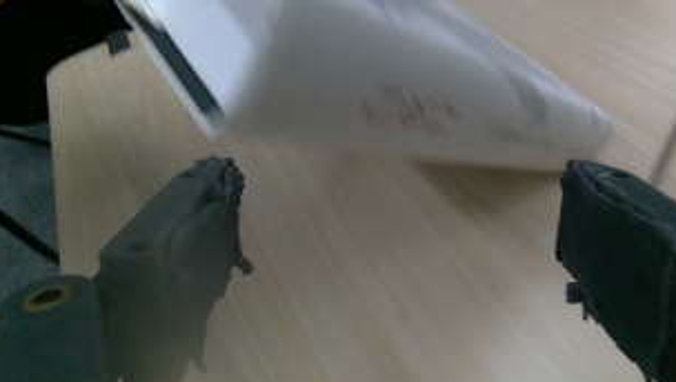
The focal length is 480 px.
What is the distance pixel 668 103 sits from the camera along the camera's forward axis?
0.267 metres

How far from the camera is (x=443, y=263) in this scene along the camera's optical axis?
0.236 meters

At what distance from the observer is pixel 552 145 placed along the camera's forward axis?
21.6cm

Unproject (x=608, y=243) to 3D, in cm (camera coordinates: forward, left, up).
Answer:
(8.3, -4.7, -0.9)

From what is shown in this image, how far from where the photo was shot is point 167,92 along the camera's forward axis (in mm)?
390

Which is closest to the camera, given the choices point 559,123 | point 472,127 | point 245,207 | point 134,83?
point 472,127

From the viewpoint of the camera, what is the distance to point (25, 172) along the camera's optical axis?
1.381 metres

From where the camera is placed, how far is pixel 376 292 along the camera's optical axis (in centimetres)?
23.5

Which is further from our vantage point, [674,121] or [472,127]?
[674,121]

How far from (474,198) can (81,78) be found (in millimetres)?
369

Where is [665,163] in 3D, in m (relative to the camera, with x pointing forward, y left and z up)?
(0.242, -0.170, 0.014)

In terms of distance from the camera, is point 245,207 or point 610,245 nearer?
point 610,245

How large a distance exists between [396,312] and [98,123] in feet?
0.947

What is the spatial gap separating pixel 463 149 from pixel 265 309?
0.417 feet

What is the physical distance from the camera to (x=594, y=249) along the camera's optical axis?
8.8 cm

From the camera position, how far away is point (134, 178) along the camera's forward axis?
33.0 centimetres

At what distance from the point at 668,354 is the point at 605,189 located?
0.092 ft

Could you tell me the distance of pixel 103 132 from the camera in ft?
1.228

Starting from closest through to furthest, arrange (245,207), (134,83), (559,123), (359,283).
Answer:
(559,123) < (359,283) < (245,207) < (134,83)

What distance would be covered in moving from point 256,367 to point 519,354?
0.115 m

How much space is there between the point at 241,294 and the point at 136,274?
195 mm

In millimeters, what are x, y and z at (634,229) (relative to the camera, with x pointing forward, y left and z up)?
(76, -48, -6)

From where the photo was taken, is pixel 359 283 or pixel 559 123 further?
pixel 359 283
